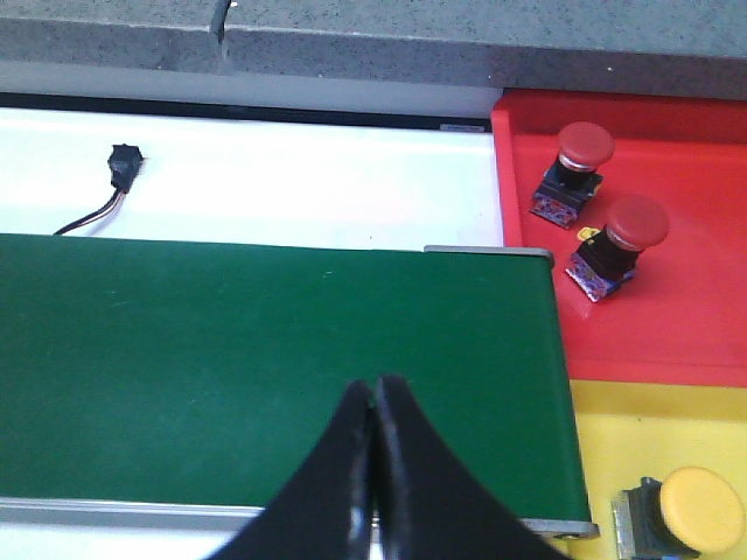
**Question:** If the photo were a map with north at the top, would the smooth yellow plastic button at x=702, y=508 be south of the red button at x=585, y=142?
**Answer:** yes

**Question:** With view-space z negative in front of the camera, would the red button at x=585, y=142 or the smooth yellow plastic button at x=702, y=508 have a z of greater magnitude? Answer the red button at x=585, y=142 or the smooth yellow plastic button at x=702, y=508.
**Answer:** the red button

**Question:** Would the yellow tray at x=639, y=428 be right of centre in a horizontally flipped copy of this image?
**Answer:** no

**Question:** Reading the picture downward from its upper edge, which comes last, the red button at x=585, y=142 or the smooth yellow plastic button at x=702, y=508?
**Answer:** the smooth yellow plastic button

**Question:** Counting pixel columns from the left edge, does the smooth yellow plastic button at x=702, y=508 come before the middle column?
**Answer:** no

